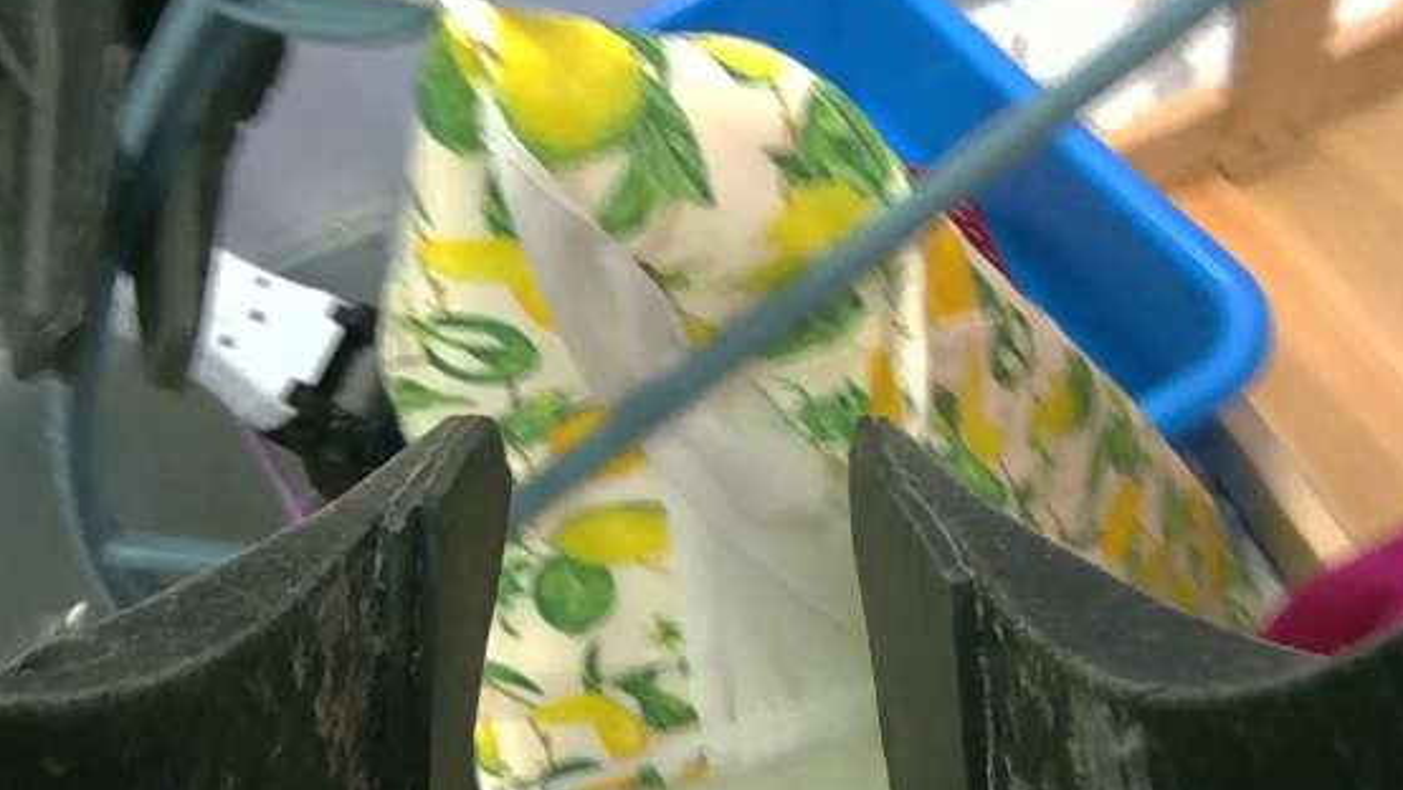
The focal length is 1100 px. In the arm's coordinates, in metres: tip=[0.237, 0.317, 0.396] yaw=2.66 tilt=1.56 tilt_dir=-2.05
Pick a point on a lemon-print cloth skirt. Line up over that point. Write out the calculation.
Lemon-print cloth skirt: at (672, 170)
Spot straight below the gripper: (688, 460)
Gap right in the picture ≈ 0.010 m
Gap up in the picture ≈ 0.018 m
Picture right, in the arm's axes = (cos(yaw), sin(yaw)) = (cos(2.66), sin(2.66)) = (-0.886, 0.463)
Picture up, in the arm's axes = (-sin(yaw), cos(yaw)) = (-0.463, -0.886)
Move = gap right × picture right + gap up × picture up = 0.010 × (-0.886, 0.463) + 0.018 × (-0.463, -0.886) = (-0.017, -0.011) m
New position = tip + move = (0.237, 0.317) + (-0.017, -0.011) = (0.220, 0.306) m
Distance to move = √((-0.017)² + (-0.011)²) = 0.02025 m
Lined up before moving (within 0.02 m)? 0.02025 ≥ 0.02, so no
